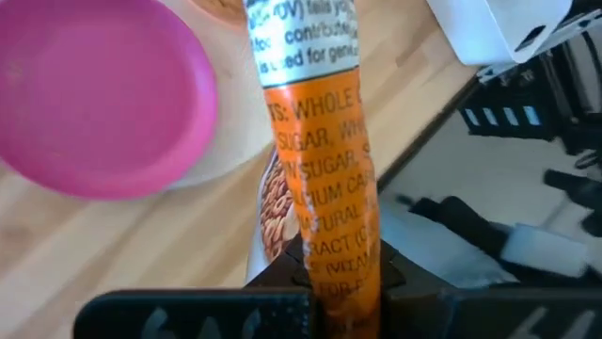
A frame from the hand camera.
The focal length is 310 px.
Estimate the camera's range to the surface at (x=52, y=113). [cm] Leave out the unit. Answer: 28
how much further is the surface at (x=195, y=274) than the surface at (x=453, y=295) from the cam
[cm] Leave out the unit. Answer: 32
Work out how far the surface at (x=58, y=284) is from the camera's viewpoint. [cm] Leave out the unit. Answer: 31
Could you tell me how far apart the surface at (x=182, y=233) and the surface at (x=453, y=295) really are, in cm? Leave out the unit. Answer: 35
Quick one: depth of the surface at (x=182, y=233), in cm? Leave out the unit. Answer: 34
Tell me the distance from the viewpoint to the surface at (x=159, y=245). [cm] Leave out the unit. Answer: 34
